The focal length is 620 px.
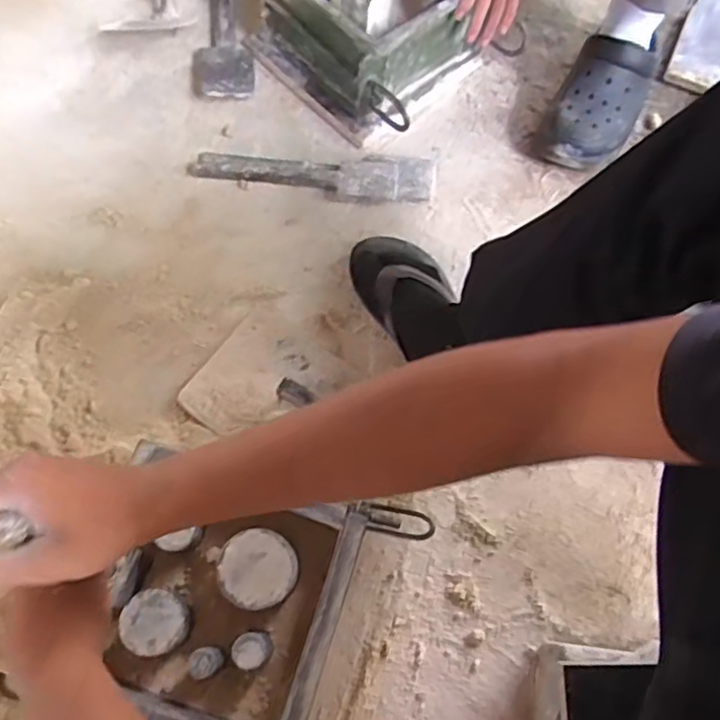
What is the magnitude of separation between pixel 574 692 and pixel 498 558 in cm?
20.8

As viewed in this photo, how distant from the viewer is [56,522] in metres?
0.345

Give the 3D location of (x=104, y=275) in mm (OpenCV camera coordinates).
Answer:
(-337, -107, 825)

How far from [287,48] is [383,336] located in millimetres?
444

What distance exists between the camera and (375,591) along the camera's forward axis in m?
0.678

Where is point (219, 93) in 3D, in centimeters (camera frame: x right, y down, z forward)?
(-19.6, -36.3, 89.7)

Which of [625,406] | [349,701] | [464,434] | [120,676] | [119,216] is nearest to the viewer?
[625,406]

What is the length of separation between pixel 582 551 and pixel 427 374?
474mm

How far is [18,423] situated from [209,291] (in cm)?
27.8

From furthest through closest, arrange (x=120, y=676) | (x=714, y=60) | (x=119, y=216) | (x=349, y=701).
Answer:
(x=714, y=60) → (x=119, y=216) → (x=349, y=701) → (x=120, y=676)

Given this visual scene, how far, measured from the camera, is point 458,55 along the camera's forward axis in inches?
37.13

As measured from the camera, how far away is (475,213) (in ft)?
2.858

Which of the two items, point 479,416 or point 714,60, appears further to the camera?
point 714,60

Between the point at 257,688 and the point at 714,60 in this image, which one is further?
the point at 714,60

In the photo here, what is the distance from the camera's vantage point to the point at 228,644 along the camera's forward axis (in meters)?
0.583

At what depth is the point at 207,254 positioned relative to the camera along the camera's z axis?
839 millimetres

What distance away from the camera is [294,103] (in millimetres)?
923

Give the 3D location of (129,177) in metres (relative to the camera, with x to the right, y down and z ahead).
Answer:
(-0.315, -0.244, 0.869)

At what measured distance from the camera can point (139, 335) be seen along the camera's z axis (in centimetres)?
78.8

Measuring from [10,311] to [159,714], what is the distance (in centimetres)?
51.0

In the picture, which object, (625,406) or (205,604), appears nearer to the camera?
(625,406)

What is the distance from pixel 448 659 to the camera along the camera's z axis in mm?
654

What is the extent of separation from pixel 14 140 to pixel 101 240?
176 mm
